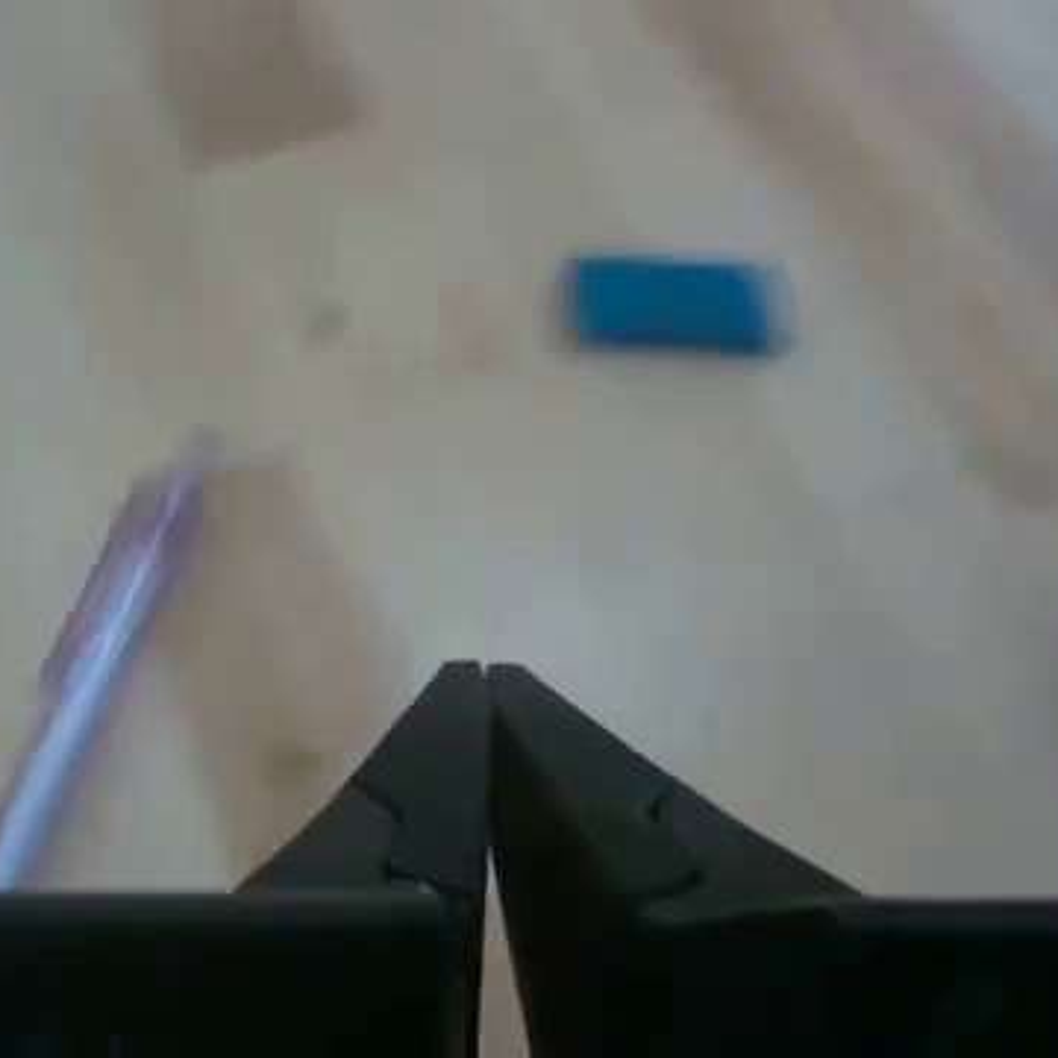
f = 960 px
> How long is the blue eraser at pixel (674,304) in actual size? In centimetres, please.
4.7 cm.
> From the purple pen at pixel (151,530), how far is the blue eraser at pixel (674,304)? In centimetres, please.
12.3 cm.
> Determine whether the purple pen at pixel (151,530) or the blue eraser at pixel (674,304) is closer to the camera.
The purple pen.
